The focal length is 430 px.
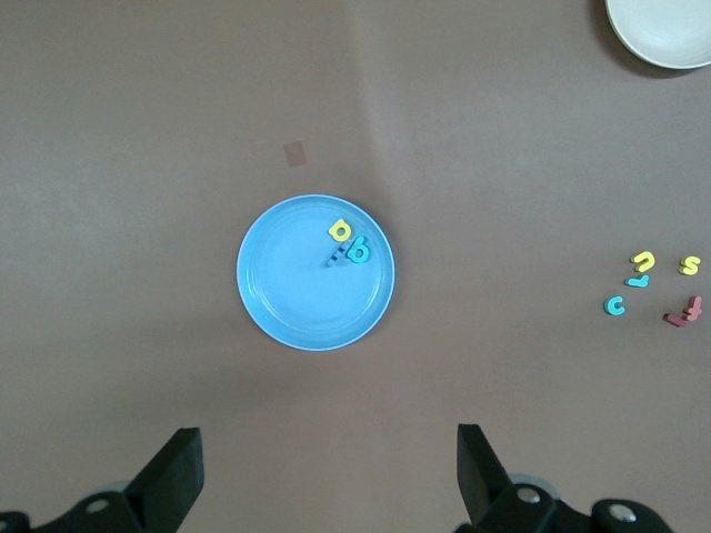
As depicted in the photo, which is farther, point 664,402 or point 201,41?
point 664,402

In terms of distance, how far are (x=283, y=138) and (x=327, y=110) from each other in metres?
0.065

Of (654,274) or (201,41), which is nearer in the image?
(201,41)

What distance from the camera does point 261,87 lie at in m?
0.535

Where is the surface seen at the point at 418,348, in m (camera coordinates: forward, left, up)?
(0.576, -0.079, -0.103)

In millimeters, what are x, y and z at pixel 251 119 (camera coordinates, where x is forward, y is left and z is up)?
(540, 135, 191)

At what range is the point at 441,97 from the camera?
0.538 m

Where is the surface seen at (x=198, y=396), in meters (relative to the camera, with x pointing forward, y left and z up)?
(0.582, 0.218, -0.171)

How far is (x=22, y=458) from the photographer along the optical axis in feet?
1.940

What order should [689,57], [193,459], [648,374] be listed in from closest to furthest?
[193,459] < [689,57] < [648,374]

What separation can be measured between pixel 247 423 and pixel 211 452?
0.217 ft

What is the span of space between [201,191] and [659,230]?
23.48 inches

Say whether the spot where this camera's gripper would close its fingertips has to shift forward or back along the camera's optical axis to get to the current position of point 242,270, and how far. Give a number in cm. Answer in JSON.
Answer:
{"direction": "forward", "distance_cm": 37.8}

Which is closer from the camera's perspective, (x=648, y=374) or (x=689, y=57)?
(x=689, y=57)

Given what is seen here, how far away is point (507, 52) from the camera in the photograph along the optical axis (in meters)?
0.533

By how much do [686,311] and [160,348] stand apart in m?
0.703

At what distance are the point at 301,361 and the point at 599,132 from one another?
0.486 m

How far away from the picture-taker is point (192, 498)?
0.139 m

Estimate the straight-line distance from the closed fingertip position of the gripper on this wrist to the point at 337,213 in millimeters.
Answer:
405

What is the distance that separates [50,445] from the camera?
0.590 m

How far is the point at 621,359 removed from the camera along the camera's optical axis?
578mm

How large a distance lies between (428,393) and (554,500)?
0.494 metres

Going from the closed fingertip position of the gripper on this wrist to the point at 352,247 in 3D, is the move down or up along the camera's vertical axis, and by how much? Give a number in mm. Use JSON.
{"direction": "up", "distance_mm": 93}

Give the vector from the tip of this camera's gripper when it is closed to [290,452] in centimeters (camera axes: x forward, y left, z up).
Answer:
(42.8, 8.4, -18.8)

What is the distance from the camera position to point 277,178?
549 millimetres

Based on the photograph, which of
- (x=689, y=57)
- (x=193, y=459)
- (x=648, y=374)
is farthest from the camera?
(x=648, y=374)

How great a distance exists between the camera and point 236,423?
58.7 centimetres
